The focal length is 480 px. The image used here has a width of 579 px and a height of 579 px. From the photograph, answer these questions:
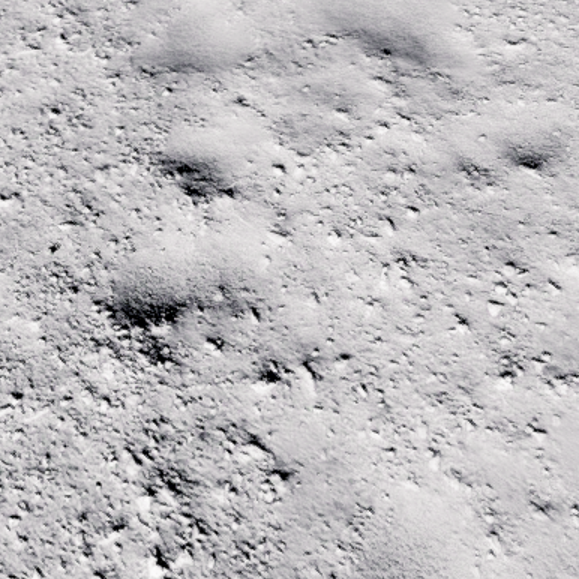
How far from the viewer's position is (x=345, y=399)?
285 cm

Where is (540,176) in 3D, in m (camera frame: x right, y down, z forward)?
(1.64, -0.78, 3.45)

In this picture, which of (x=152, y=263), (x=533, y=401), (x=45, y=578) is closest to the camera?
(x=45, y=578)

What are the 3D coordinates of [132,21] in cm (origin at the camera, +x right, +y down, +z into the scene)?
(-144, -246, 402)

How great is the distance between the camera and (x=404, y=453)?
9.06ft

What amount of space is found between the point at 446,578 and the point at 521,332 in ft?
4.43

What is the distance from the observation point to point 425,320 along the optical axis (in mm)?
3041

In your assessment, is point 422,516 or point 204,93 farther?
point 204,93

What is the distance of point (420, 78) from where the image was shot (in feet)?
12.4

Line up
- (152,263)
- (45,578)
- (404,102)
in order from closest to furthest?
(45,578), (152,263), (404,102)

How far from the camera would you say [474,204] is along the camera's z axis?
335 centimetres

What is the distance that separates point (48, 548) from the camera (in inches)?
97.7

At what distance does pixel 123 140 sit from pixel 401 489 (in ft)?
9.74

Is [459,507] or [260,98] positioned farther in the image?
[260,98]

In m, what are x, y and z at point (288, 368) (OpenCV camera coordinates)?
(-0.03, 0.45, 2.90)

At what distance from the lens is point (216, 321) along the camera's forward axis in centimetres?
299

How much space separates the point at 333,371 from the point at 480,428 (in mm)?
797

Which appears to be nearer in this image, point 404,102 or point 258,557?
point 258,557

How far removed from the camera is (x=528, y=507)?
270 cm

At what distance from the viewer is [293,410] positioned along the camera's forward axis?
2.82 meters

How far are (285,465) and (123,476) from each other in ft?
2.91

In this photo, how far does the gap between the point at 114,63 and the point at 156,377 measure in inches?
108

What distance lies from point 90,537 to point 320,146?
285 cm
